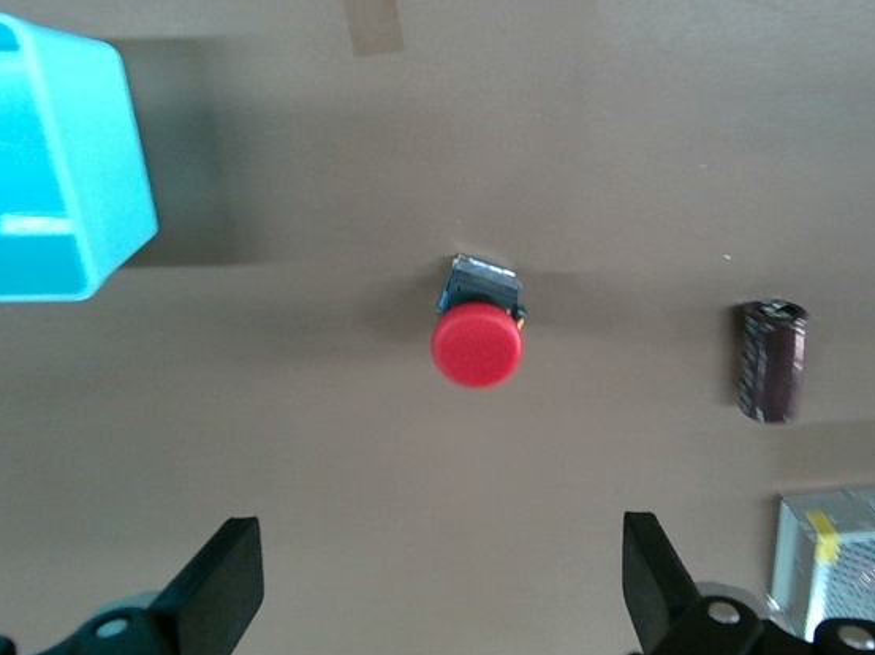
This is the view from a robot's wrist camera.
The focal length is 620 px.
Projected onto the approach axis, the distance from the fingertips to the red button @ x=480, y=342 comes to 9.4 centimetres.
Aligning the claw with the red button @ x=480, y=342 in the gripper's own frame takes 0.8 centimetres right and 3.6 centimetres up.
